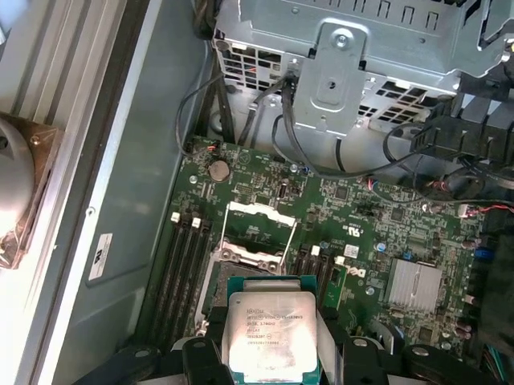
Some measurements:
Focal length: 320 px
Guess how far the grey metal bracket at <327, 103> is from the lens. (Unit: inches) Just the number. 9.4
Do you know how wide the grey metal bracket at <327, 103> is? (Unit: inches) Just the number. 1.9
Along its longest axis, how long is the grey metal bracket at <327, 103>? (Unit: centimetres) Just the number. 8.5
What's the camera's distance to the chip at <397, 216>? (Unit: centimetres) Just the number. 31.3
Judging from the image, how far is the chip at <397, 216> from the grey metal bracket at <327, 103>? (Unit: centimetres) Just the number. 14.4
